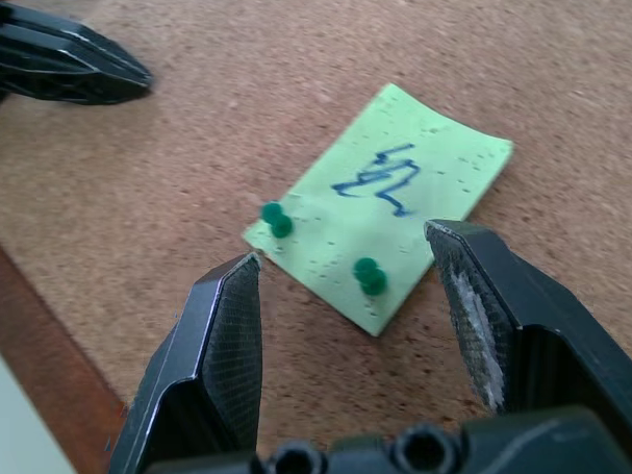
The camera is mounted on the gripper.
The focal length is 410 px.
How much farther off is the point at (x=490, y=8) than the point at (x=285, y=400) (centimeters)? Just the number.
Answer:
6.0
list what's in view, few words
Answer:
green note, green pushpins, brown corkboard, black gripper fingers
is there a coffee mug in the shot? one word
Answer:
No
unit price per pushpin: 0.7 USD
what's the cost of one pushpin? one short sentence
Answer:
One pushpin costs 0.7 USD.
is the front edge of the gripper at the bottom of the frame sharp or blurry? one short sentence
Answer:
The part at the very bottom edge is blurry.
